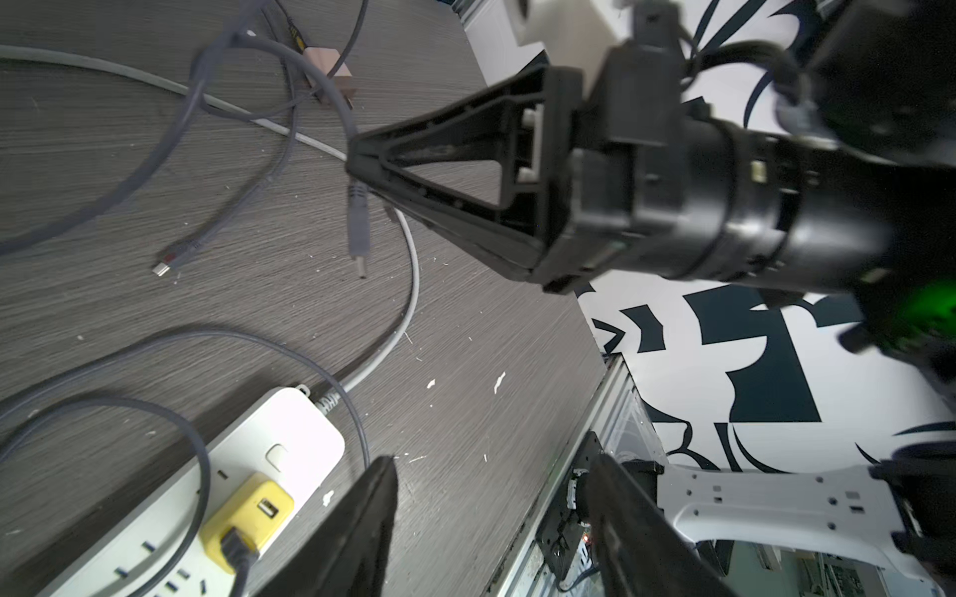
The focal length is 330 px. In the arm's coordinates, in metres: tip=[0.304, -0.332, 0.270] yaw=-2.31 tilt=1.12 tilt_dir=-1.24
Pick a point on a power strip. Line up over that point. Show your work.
Power strip: pixel (284, 440)
Spot straight below the gripper: (273, 464)
Offset right in the picture ~ 0.004 m
Offset up in the picture ~ 0.015 m
Picture right, in the arm's axes = (cos(yaw), sin(yaw)) = (cos(-2.31), sin(-2.31)) = (-0.674, -0.739)
Picture up, in the arm's axes = (-sin(yaw), cos(yaw)) = (0.739, -0.674)
Move = offset right * picture right + offset up * picture up = 0.004 * (-0.674, -0.739) + 0.015 * (0.739, -0.674) = (0.008, -0.013) m
New position = tip + move = (0.304, -0.332) + (0.008, -0.013) = (0.312, -0.345) m
Length of the move = sqrt(0.008**2 + (-0.013)**2) = 0.015 m
Lined up before the move (within 0.02 m)? 0.015 < 0.02, so yes
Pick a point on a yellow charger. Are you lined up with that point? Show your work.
Yellow charger: pixel (257, 508)
Spot straight below the gripper: (273, 464)
Offset right in the picture ~ -0.014 m
Offset up in the picture ~ -0.020 m
Picture right, in the arm's axes = (cos(yaw), sin(yaw)) = (cos(-2.31), sin(-2.31)) = (-0.674, -0.739)
Picture up, in the arm's axes = (-sin(yaw), cos(yaw)) = (0.739, -0.674)
Move = offset right * picture right + offset up * picture up = -0.014 * (-0.674, -0.739) + (-0.020) * (0.739, -0.674) = (-0.005, 0.024) m
New position = tip + move = (0.304, -0.332) + (-0.005, 0.024) = (0.299, -0.308) m
Length of the move = sqrt((-0.005)**2 + 0.024**2) = 0.025 m
Lined up (within 0.02 m)? 0.025 >= 0.02, so no
